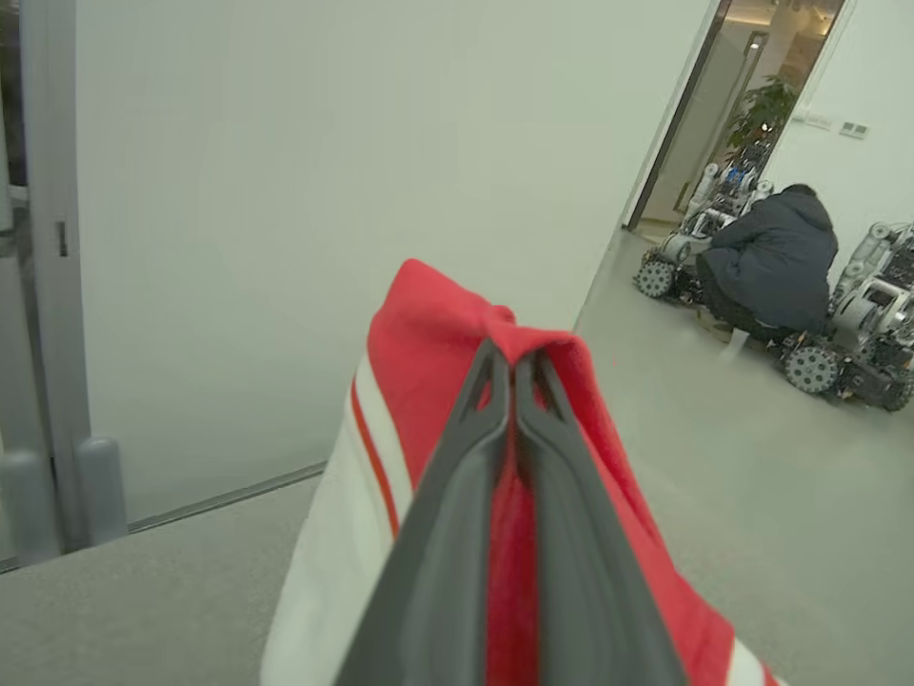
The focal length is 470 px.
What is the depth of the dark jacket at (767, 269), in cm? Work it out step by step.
Real span ≈ 65.3 cm
Edges: (759, 320), (780, 193)
Apparent span = √((780 − 759)² + (320 − 193)²) = 129 px
Depth = focal length × real span ÷ apparent span = 470 × 65.3 ÷ 129 = 237.9 cm
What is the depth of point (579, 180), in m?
0.931
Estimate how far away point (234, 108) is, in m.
0.470
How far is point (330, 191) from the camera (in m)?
0.586
